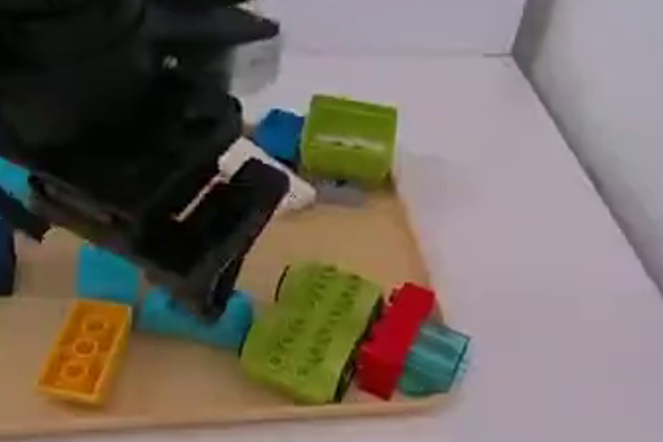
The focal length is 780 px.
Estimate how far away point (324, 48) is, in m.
0.712
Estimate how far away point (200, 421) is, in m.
0.411
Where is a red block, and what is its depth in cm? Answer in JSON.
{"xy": [379, 360], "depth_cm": 42.0}
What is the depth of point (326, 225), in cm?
53.7
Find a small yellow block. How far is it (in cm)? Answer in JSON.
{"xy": [85, 354], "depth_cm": 41.6}
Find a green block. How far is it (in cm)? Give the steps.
Pixel: (350, 137)
Edge pixels: (302, 133), (394, 149)
Size in the image = √((394 − 302)² + (149 − 133)²) = 93 px
Actual size ≈ 6.5 cm
Distance from the camera = focal length × actual size / size in the image = 780 × 6.5 / 93 = 54.5 cm
